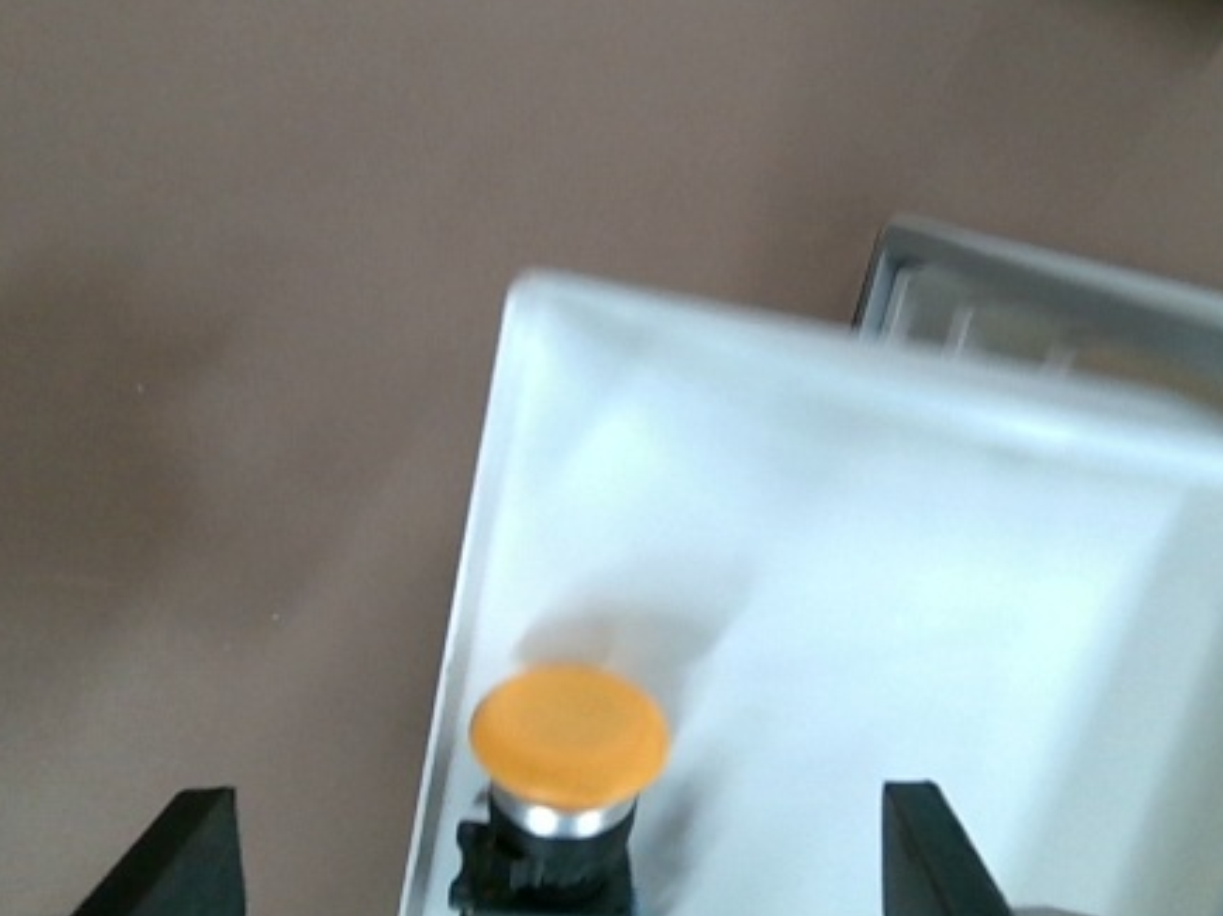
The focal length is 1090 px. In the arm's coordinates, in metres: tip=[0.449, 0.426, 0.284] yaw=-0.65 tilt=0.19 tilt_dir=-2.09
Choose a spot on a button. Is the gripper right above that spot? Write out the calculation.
Button: at (553, 858)
Going straight down, the gripper lands at: (568, 598)
Error right in the image ≈ -0.003 m
Error up in the image ≈ -0.035 m
Image right, in the arm's axes = (cos(yaw), sin(yaw)) = (cos(-0.65), sin(-0.65)) = (0.796, -0.605)
Image up, in the arm's axes = (-sin(yaw), cos(yaw)) = (0.605, 0.796)
Move = error right × image right + error up × image up = -0.003 × (0.796, -0.605) + (-0.035) × (0.605, 0.796) = (-0.024, -0.026) m
Target = tip + move = (0.449, 0.426) + (-0.024, -0.026) = (0.425, 0.400) m
Length of the move = √((-0.024)² + (-0.026)²) = 0.035 m
Lined up (within 0.02 m)? 0.035 ≥ 0.02, so no
